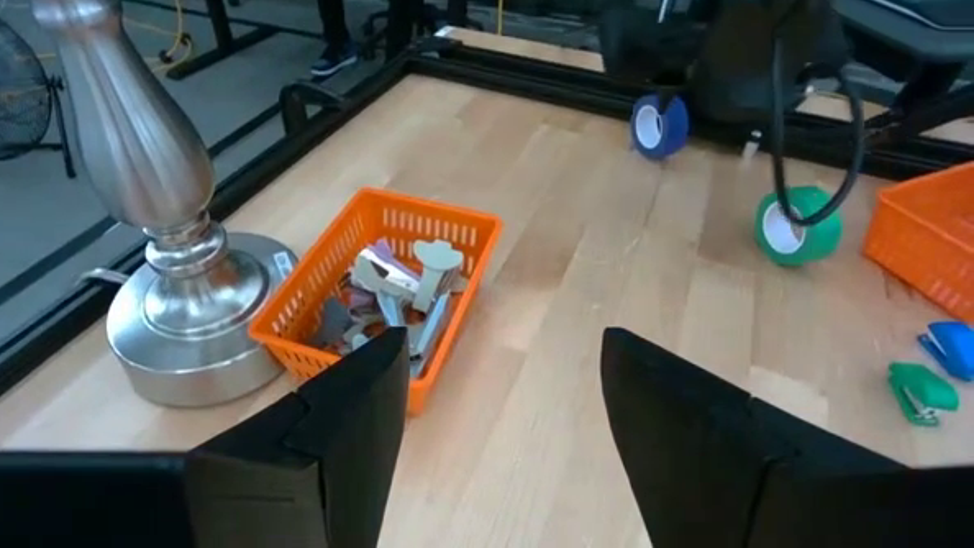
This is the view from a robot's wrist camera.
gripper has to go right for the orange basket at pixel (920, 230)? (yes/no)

yes

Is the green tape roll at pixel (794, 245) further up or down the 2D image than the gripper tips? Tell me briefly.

The green tape roll at pixel (794, 245) is further up in the 2D image.

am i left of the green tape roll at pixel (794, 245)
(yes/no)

yes

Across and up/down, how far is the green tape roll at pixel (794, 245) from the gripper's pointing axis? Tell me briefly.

Move the gripper 0.258 meters right and 0.077 meters down.

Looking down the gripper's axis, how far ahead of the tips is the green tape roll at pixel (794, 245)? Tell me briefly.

0.299 meters forward.

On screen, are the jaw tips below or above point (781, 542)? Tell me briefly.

In the frame, the jaw tips are above point (781, 542).

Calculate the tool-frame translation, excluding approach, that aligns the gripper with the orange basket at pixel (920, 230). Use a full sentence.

It's 0.336 meters right and 0.059 meters down in the gripper's frame.

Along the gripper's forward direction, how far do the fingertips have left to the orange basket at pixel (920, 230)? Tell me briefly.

Roughly 0.279 meters ahead of the tips.

